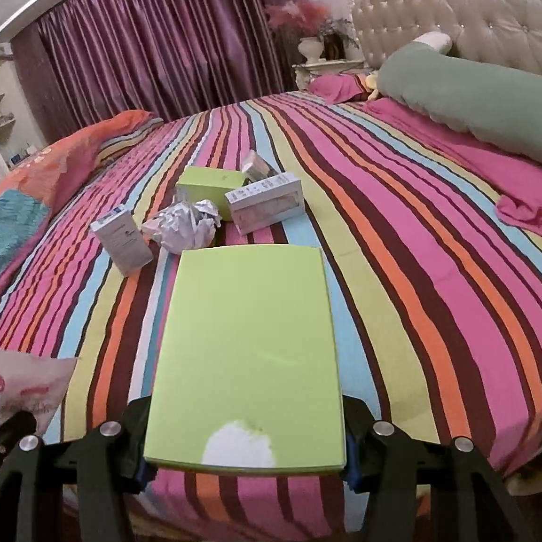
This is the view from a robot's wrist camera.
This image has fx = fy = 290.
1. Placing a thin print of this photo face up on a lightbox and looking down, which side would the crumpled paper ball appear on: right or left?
left
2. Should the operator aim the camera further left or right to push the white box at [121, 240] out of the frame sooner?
right
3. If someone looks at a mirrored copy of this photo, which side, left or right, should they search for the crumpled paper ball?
right
